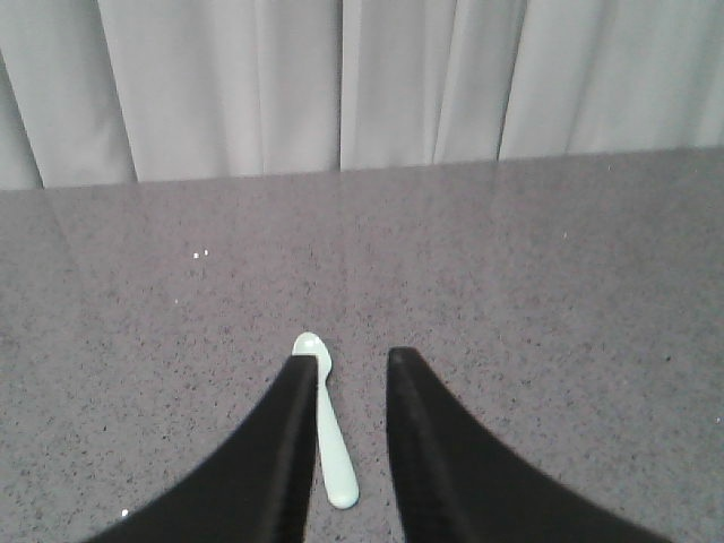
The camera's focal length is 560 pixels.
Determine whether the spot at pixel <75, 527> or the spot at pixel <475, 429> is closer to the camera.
The spot at pixel <475, 429>
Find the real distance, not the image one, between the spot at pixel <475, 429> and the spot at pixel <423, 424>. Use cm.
0.8 centimeters
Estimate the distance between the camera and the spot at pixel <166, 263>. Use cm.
61.1 centimeters
